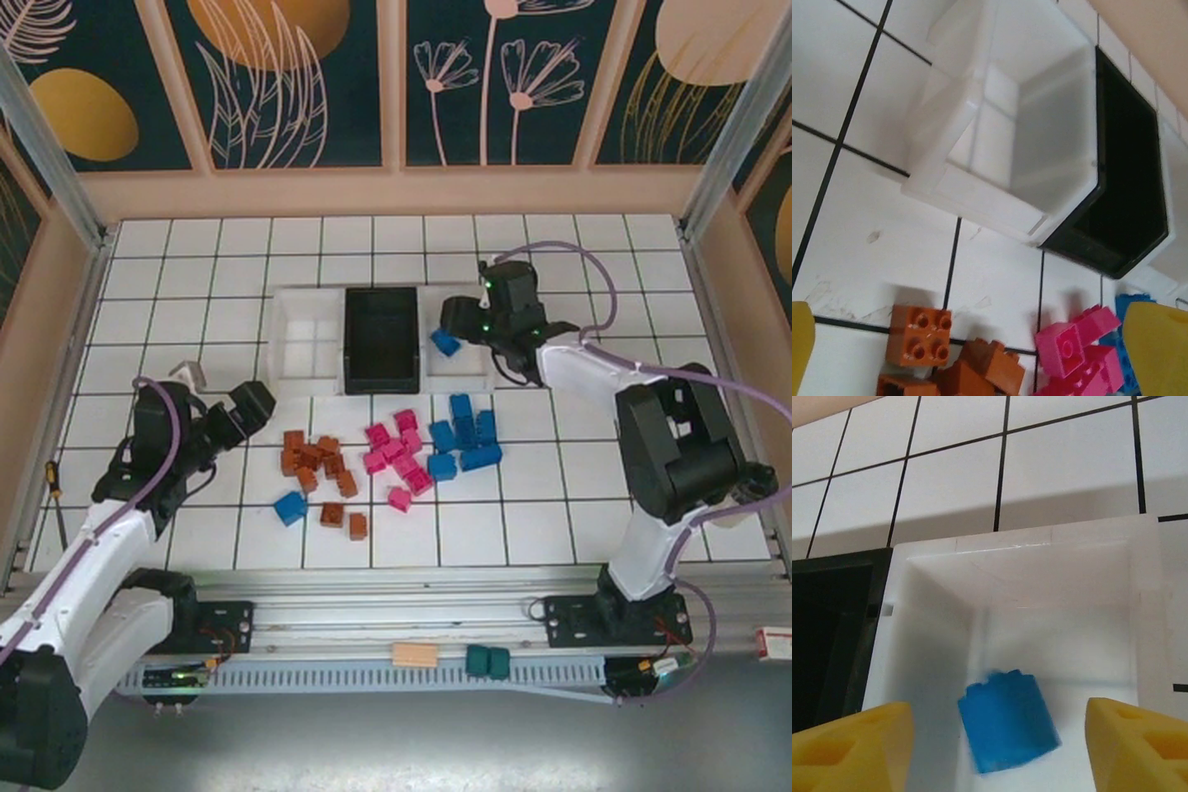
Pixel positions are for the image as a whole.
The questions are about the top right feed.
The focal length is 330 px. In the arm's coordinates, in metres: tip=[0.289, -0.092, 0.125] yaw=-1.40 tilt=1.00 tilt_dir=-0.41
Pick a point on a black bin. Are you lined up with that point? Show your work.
Black bin: at (1129, 177)
Going straight down, the gripper lands at: (826, 311)
Gap right in the image: about 0.273 m
Gap up in the image: about 0.128 m
Image right, in the arm's axes = (cos(yaw), sin(yaw)) = (cos(-1.40), sin(-1.40)) = (0.170, -0.985)
Image up, in the arm's axes = (-sin(yaw), cos(yaw)) = (0.985, 0.170)
Move = gap right * image right + gap up * image up = 0.273 * (0.170, -0.985) + 0.128 * (0.985, 0.170) = (0.172, -0.247) m
New position = tip + move = (0.289, -0.092) + (0.172, -0.247) = (0.461, -0.339) m
Distance to move = sqrt(0.172^2 + (-0.247)^2) = 0.301 m
Lined up (within 0.02 m)? 0.301 >= 0.02, so no
